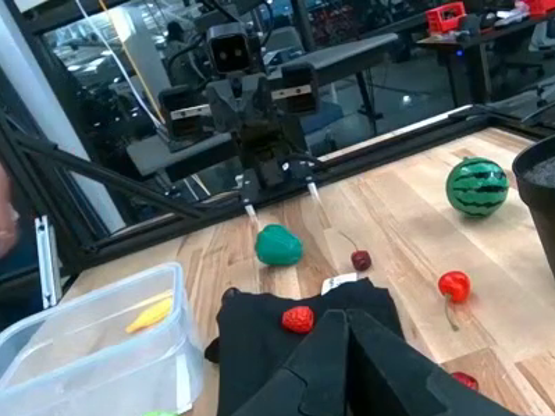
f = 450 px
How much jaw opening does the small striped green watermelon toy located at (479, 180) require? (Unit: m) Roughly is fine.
0.06
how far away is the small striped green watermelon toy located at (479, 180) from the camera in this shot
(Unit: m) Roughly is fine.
0.46
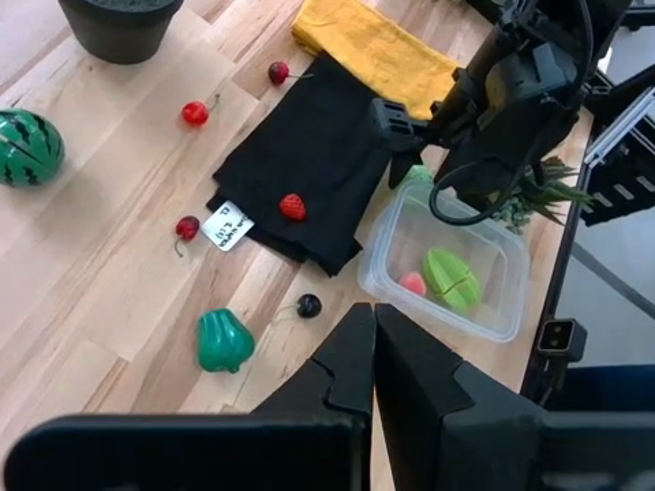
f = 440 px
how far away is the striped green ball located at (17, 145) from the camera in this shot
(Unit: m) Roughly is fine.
0.33
